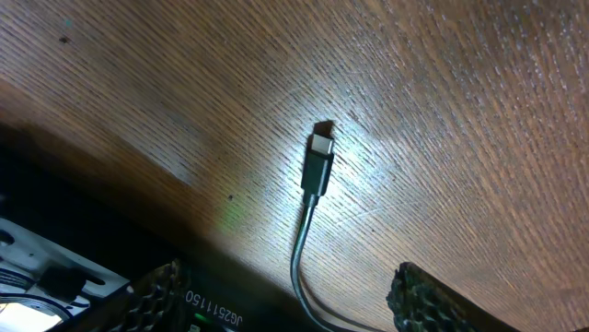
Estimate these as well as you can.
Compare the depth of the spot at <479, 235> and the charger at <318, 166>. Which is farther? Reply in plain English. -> Between the spot at <479, 235> and the charger at <318, 166>, the object deeper in the scene is the spot at <479, 235>.
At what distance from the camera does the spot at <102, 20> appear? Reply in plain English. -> In camera coordinates, the spot at <102, 20> has a depth of 9.3 centimeters.
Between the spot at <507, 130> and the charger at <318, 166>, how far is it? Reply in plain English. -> The spot at <507, 130> lies at a distance from the charger at <318, 166> of about 6.9 centimeters.
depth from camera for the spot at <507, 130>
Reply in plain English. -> The distance between the lens and the spot at <507, 130> is 10.6 centimeters.
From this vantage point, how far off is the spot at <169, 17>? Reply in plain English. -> The spot at <169, 17> sits 9.1 centimeters from the camera.
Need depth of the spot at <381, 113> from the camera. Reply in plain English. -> The camera is separated from the spot at <381, 113> by 10.6 centimeters.
